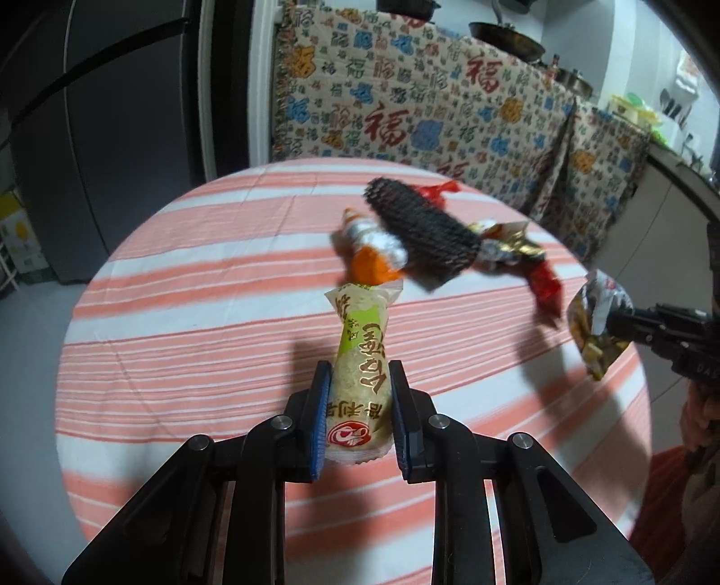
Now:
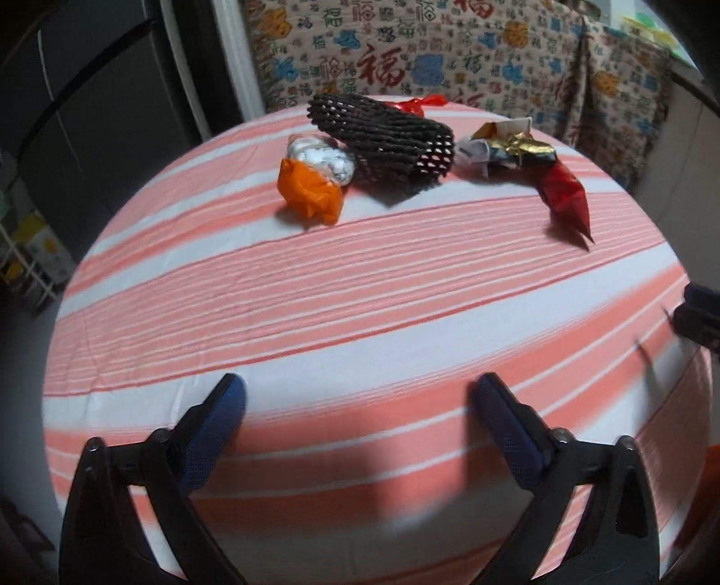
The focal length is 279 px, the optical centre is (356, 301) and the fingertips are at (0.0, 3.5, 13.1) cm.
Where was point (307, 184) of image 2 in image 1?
[380, 272]
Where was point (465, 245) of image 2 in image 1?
[486, 328]
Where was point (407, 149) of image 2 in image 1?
[451, 251]
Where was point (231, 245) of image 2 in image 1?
[304, 309]
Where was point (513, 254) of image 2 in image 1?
[514, 335]
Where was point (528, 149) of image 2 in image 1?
[525, 251]
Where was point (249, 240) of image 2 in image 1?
[321, 306]
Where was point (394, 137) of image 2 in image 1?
[443, 239]
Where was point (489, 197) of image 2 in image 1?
[495, 287]
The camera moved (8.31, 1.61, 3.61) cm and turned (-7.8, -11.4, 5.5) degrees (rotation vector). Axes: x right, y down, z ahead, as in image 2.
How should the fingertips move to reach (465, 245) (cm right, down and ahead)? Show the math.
Same point in image 1: (486, 328)
Lens distortion: too large to triangulate
Depth ≈ 15.4 cm
Right of the camera ≈ 6.5 cm
Down from the camera ≈ -3.3 cm
From the fingertips = (right, down, depth) - fingertips = (6.5, -3.3, 15.4) - (0.0, 3.5, 13.1) = (6.5, -6.8, 2.3) cm
Would closing now pinch that exact spot? no
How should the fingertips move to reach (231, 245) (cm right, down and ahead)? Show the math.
Same point in image 1: (304, 309)
Lens distortion: too large to triangulate
Depth ≈ 16.8 cm
Right of the camera ≈ -8.2 cm
Down from the camera ≈ -3.7 cm
From the fingertips = (right, down, depth) - fingertips = (-8.2, -3.7, 16.8) - (0.0, 3.5, 13.1) = (-8.2, -7.2, 3.7) cm
Would closing now pinch that exact spot? no
